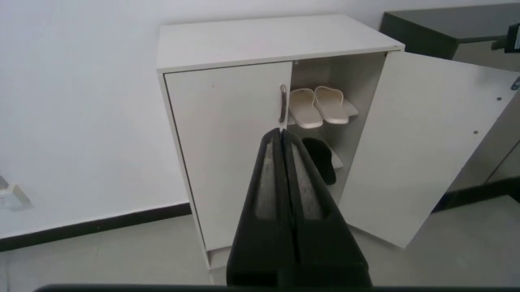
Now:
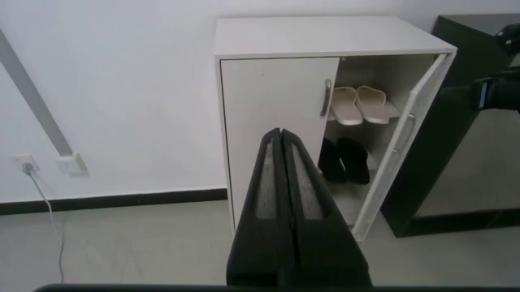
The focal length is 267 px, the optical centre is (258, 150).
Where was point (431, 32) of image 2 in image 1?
[379, 29]
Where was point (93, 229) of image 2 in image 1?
[46, 265]
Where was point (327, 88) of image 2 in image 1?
[283, 93]
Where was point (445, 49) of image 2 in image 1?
[394, 46]
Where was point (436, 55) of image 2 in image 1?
[386, 52]
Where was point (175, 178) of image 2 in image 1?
[135, 198]
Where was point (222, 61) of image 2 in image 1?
[166, 74]
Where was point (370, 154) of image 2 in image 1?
[334, 153]
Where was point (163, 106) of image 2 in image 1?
[112, 124]
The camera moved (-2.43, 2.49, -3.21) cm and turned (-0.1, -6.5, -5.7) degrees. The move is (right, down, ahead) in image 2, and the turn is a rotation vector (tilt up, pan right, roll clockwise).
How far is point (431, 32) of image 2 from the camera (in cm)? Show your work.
Match in image 1: (379, 29)
Lens distortion: small
Corrected for the turn = (379, 29) rotated by (0.1, 6.5, 5.7) degrees = (430, 36)
Parallax in y = 36 - 32 = 4 px, too small to triangulate
Depth by eye: about 80.3 cm
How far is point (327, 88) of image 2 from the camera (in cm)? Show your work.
Match in image 1: (283, 93)
Lens distortion: small
Corrected for the turn = (283, 93) rotated by (0.1, 6.5, 5.7) degrees = (320, 96)
Parallax in y = 96 - 88 = 8 px, too small to triangulate
Depth by eye: about 56.6 cm
